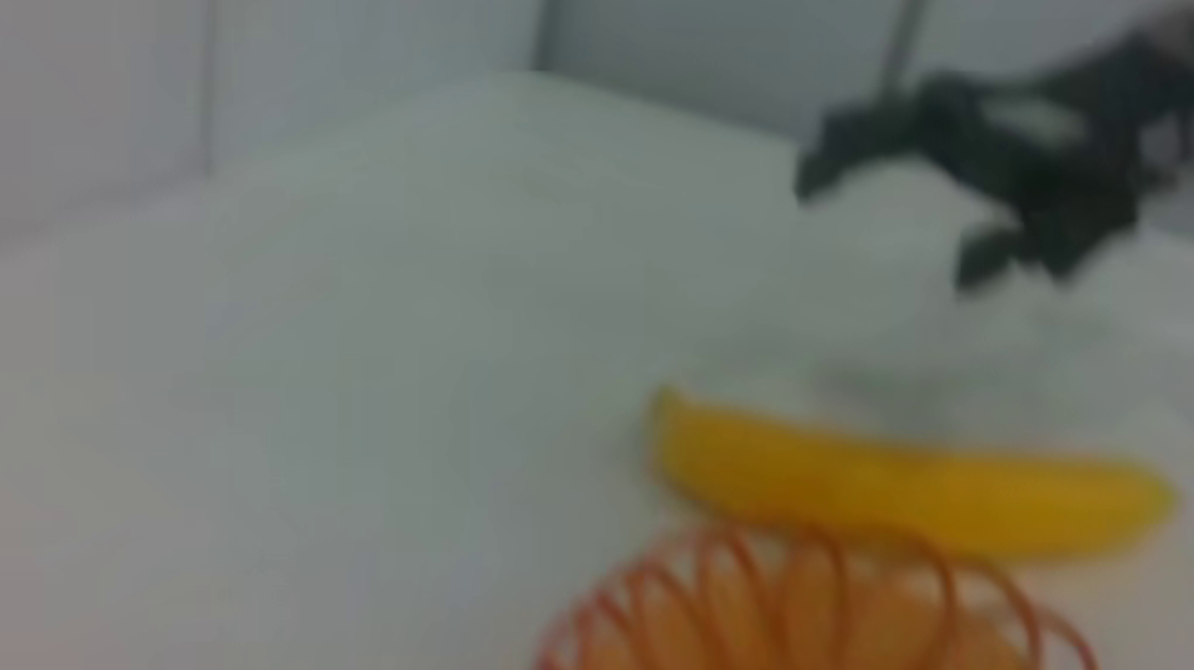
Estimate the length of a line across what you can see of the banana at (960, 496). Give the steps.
True size: about 17.7 cm
Edge pixels: (654, 448), (1153, 527)
Size in pixels = sqrt((1153 - 654)^2 + (527 - 448)^2) = 505 px
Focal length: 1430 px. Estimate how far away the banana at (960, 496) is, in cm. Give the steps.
Distance = focal length * true size / size in pixels = 1430 * 17.7 / 505 = 50.1 cm
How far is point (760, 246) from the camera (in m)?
0.757
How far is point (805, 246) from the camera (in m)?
0.765
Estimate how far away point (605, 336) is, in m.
0.628
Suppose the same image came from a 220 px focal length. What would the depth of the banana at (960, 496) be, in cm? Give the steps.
Distance = focal length * true size / size in pixels = 220 * 17.7 / 505 = 7.7 cm
